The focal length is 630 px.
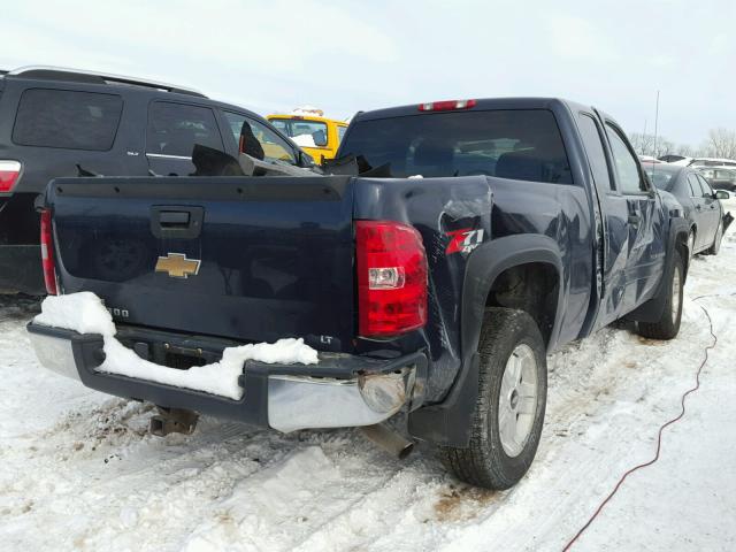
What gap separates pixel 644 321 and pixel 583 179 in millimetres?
2414

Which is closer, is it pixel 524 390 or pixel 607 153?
pixel 524 390

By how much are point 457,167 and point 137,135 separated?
3.04m

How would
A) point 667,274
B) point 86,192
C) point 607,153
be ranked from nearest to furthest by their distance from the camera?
1. point 86,192
2. point 607,153
3. point 667,274

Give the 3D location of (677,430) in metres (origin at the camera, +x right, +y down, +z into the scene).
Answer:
(1.74, 0.87, 3.57)

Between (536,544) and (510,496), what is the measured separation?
36 centimetres

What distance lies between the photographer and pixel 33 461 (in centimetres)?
304

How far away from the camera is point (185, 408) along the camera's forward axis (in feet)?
8.01

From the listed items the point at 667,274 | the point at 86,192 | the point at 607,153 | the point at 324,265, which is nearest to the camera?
the point at 324,265

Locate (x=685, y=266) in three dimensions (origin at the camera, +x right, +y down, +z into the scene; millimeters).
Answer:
(2933, -90, 5852)

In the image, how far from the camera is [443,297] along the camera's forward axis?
7.64 ft

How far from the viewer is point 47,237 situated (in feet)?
9.77

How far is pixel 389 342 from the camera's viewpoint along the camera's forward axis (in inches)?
87.6

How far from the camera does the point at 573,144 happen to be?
138 inches

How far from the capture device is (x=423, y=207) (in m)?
2.27

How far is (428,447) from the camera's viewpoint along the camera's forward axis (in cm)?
328

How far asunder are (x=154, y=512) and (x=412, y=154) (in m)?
2.51

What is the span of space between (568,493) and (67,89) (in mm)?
4793

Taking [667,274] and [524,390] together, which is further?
[667,274]

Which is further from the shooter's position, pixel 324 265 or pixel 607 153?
pixel 607 153

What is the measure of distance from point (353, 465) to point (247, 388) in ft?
3.50

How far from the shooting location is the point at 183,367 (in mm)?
2557

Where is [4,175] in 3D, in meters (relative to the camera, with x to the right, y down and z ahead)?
(-2.70, -0.75, 4.71)
